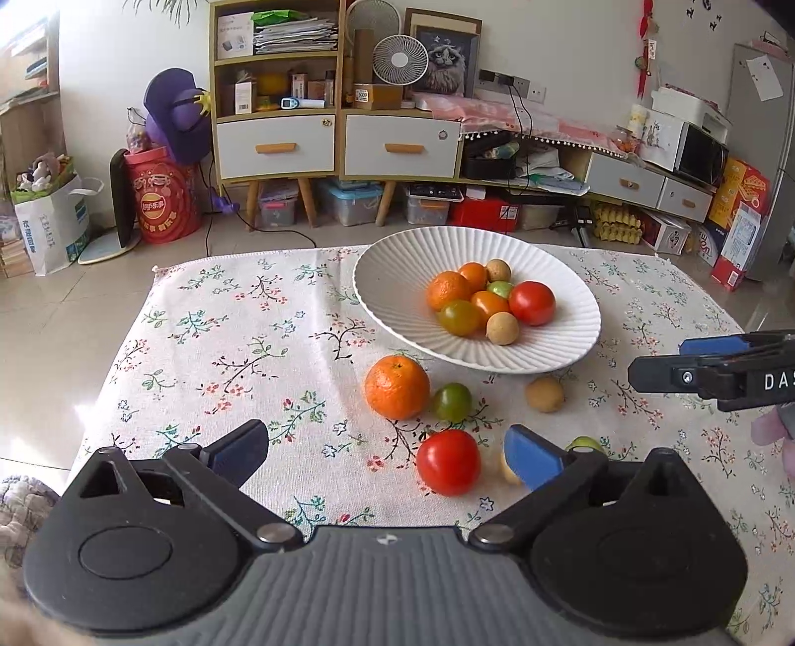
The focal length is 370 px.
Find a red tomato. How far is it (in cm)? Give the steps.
Position in the image: (448, 458)
Endpoints: (417, 471), (479, 456)
Size in the image = √((479 - 417)² + (471 - 456)²) = 64 px
Real size ≈ 3.4 cm
Distance from the camera = focal length · real size / size in the image = 370 · 3.4 / 64 = 19.7 cm
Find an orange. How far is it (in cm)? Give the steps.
Position in the image: (396, 384)
Endpoints: (363, 387), (430, 387)
Size in the image = 430 - 363 = 67 px
Real size ≈ 4.1 cm
Distance from the camera = focal length · real size / size in the image = 370 · 4.1 / 67 = 22.6 cm
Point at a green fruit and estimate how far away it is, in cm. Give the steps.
Position in the image: (451, 404)
Endpoints: (438, 417), (467, 388)
Size in the image = √((467 - 438)² + (417 - 388)²) = 41 px
Real size ≈ 2.5 cm
Distance from the camera = focal length · real size / size in the image = 370 · 2.5 / 41 = 22.6 cm
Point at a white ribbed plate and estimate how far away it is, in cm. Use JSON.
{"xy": [393, 274], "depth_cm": 32.0}
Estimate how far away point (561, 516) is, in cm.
6.4
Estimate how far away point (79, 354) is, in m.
0.692
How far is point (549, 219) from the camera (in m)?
1.289
